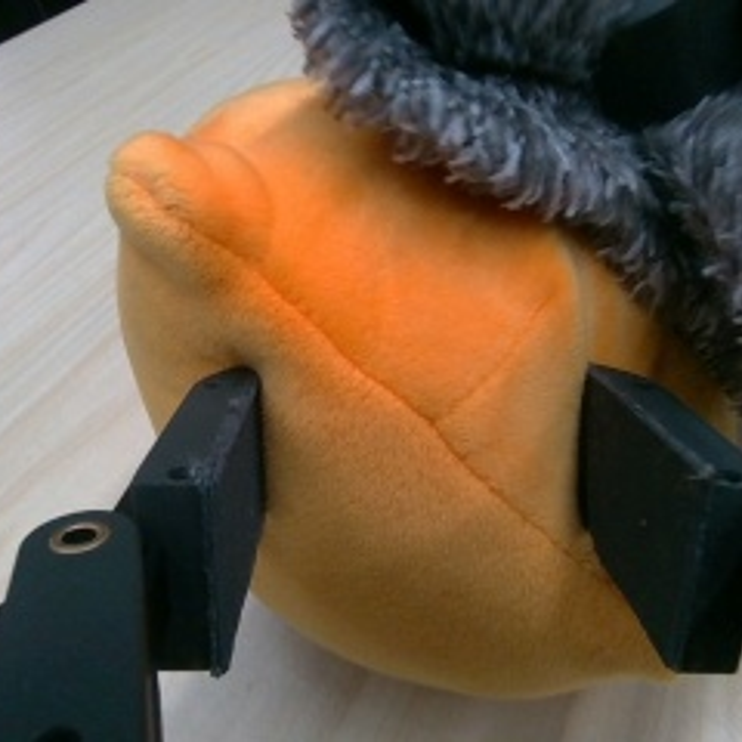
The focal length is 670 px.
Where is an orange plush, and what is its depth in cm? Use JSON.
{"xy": [418, 313], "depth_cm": 8.4}
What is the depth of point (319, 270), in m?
0.084
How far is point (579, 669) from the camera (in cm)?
9.0
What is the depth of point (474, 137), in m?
0.091
